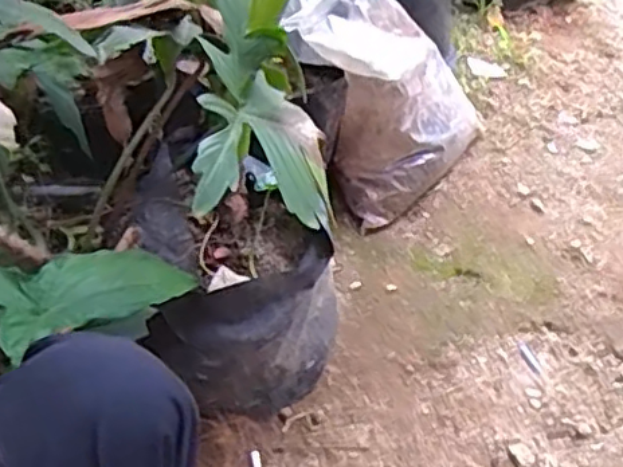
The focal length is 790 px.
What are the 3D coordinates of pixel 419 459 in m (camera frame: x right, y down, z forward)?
(0.123, 0.258, 0.896)

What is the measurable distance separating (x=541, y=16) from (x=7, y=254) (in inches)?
46.66

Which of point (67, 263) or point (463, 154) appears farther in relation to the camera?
point (463, 154)

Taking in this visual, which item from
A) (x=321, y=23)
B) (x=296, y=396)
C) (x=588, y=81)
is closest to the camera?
(x=296, y=396)

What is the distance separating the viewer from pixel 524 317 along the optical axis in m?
1.039

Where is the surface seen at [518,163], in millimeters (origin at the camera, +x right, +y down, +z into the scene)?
(332, -113, 1252)

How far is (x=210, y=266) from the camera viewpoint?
88.6 cm

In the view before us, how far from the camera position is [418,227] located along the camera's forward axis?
115.7cm

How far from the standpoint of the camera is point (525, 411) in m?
0.954

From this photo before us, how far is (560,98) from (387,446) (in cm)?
76.2

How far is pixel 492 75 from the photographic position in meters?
1.415

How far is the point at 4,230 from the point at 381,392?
496 mm

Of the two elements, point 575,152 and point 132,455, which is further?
point 575,152

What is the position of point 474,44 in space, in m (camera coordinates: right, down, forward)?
(0.303, -0.350, 1.456)

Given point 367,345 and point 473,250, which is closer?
point 367,345

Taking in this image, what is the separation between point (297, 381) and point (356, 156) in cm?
36.5

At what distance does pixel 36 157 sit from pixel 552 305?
2.466ft

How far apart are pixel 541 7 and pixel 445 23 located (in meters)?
0.380

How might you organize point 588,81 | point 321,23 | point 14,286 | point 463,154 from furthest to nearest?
point 588,81
point 463,154
point 321,23
point 14,286

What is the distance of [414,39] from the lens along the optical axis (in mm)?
1114

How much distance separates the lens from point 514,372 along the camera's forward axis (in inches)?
38.98

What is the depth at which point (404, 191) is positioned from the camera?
44.81 inches

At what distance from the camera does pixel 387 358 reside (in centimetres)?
100.5
